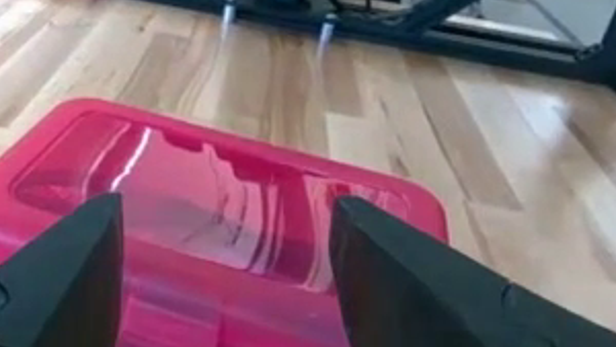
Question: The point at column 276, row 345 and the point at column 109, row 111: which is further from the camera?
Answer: Of the point at column 276, row 345 and the point at column 109, row 111, the more remote from the camera is the point at column 109, row 111.

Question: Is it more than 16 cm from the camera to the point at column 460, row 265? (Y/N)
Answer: N

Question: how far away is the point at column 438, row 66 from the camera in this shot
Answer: The camera is separated from the point at column 438, row 66 by 70.7 cm.

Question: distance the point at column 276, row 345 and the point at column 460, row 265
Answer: The Euclidean distance from the point at column 276, row 345 to the point at column 460, row 265 measures 18.4 cm.

